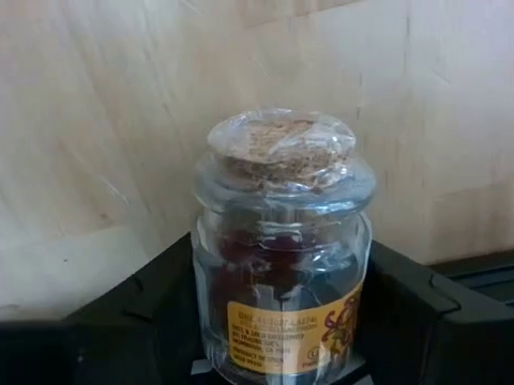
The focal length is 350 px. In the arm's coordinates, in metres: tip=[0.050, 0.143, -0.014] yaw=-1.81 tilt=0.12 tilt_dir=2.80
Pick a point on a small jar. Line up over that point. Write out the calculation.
Small jar: pixel (283, 233)
Where the gripper would land: (278, 248)
Offset right in the picture ≈ -0.003 m
Offset up in the picture ≈ 0.027 m
Picture right, in the arm's axes = (cos(yaw), sin(yaw)) = (cos(-1.81), sin(-1.81)) = (-0.237, -0.972)
Picture up, in the arm's axes = (-sin(yaw), cos(yaw)) = (0.972, -0.237)
Move = offset right × picture right + offset up × picture up = -0.003 × (-0.237, -0.972) + 0.027 × (0.972, -0.237) = (0.027, -0.003) m
Target = tip + move = (0.050, 0.143) + (0.027, -0.003) = (0.077, 0.140) m
Length of the move = √(0.027² + (-0.003)²) = 0.027 m
Lined up before the move (within 0.02 m)? 0.027 ≥ 0.02, so no
